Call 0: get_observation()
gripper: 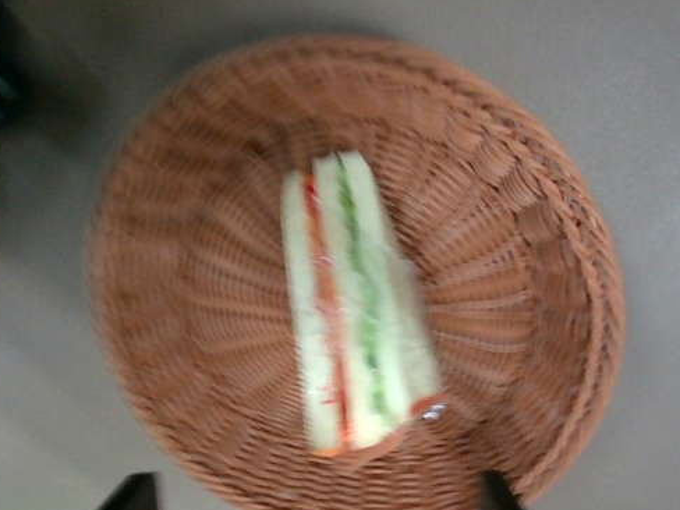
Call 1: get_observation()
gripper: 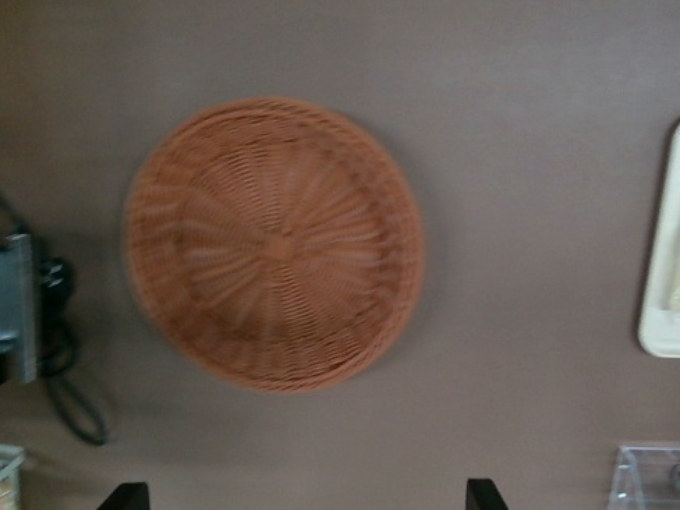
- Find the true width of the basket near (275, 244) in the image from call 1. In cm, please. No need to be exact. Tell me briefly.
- 29 centimetres wide.
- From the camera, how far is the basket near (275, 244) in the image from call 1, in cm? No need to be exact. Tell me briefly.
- Depth: 57 centimetres.
